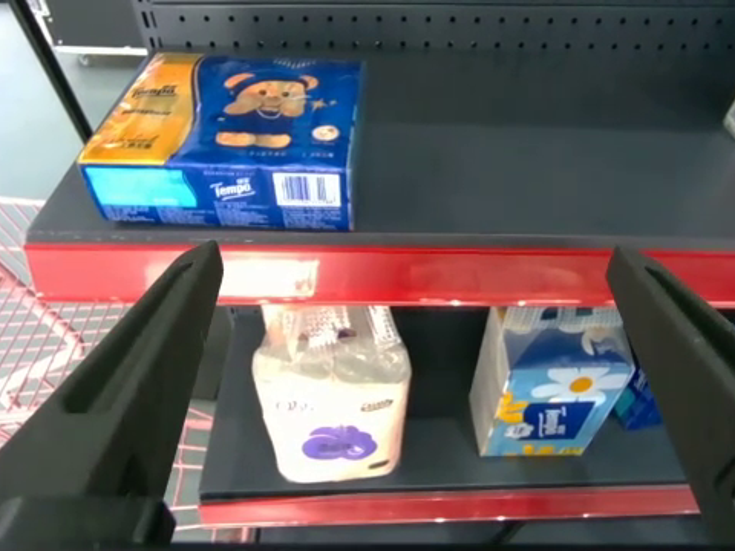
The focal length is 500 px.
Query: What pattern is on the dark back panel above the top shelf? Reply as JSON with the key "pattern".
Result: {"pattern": "rows of small holes"}
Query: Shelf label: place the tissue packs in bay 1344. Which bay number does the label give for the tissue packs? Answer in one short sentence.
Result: The label gives bay 1344.
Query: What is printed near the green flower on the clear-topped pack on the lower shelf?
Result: The flower is purple, with small text around it.
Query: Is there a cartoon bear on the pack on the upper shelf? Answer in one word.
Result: Yes
Query: From the camera's point of view, is the surface at 478,412 or the blue tissue box seen at 550,389 farther away?
Result: The surface at 478,412 is more distant.
